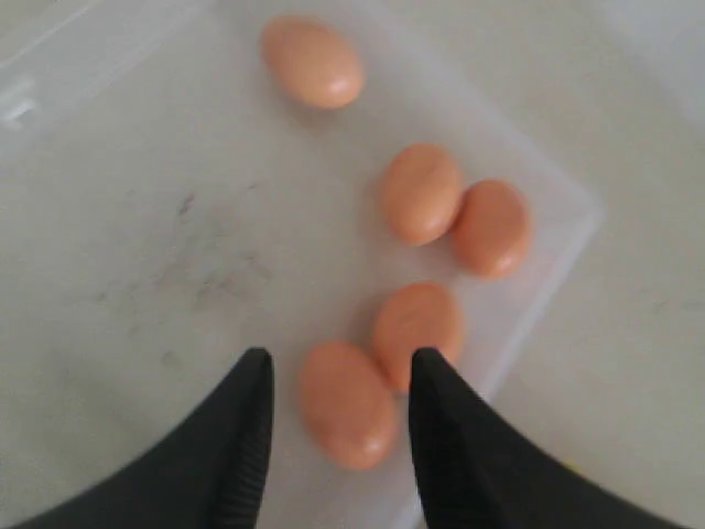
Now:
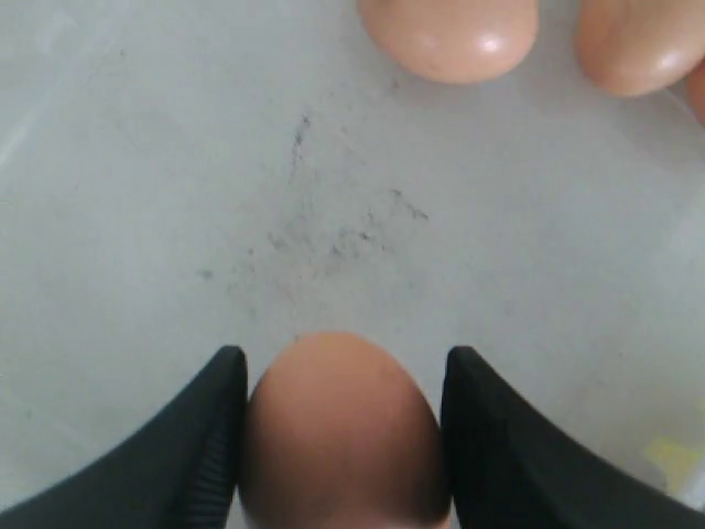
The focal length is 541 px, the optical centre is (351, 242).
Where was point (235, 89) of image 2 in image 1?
[235, 213]
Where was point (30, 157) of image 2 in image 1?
[74, 244]
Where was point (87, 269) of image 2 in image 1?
[102, 333]
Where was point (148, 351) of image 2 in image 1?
[138, 402]
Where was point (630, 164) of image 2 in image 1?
[497, 292]
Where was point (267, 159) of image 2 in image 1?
[251, 263]
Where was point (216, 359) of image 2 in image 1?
on the gripper
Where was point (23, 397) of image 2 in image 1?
[29, 434]
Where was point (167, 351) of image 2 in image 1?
[154, 403]
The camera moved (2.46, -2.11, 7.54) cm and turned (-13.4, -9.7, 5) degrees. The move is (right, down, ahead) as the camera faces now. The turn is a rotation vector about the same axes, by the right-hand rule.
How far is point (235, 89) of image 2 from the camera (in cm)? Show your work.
In image 1: (235, 213)
Lens distortion: small
With the camera's turn undone = (235, 213) rotated by (13.4, 9.7, -5) degrees = (318, 91)
Disparity in x = 318 - 235 = 83 px
Pixels from centre = 318 - 351 = -33 px
Depth = (focal length * move right - pixels from centre * move ahead) / disparity = (541 * 2.46 - (-33) * 7.54) / 83 = (1330.86 - (-248.82)) / 83 = 1579.68 / 83 = 19.0 cm
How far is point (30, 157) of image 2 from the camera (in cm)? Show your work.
In image 1: (74, 244)
Lens distortion: small
With the camera's turn undone = (74, 244) rotated by (13.4, 9.7, -5) degrees = (173, 139)
Disparity in x = 173 - 30 = 143 px
Pixels from centre = 173 - 351 = -178 px
Depth = (focal length * move right - pixels from centre * move ahead) / disparity = (541 * 2.46 - (-178) * 7.54) / 143 = (1330.86 - (-1342.12)) / 143 = 2672.98 / 143 = 18.7 cm
